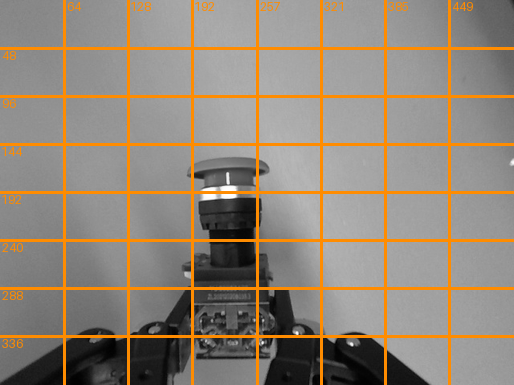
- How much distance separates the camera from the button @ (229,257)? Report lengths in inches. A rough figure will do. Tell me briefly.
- 5 in from the camera.
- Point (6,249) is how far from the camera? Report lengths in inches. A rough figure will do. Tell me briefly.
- I'd say 10 in.
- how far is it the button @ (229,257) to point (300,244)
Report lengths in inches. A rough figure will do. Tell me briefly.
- Straight line: 5 in.
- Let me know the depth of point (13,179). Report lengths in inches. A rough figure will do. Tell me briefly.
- Roughly 10 in from the viewpoint.
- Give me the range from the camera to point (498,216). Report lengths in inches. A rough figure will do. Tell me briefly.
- Roughly 10 in from the viewpoint.
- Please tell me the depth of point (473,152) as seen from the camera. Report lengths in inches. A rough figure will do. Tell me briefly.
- Somewhere near 10 in.
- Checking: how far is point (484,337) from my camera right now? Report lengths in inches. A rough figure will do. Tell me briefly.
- Roughly 10 in.
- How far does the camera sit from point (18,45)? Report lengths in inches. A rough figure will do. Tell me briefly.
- About 10 in from the camera.
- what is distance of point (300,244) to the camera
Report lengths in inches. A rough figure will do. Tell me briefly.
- 10 in.
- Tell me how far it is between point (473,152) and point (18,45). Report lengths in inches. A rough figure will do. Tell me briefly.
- Close to 15 in.
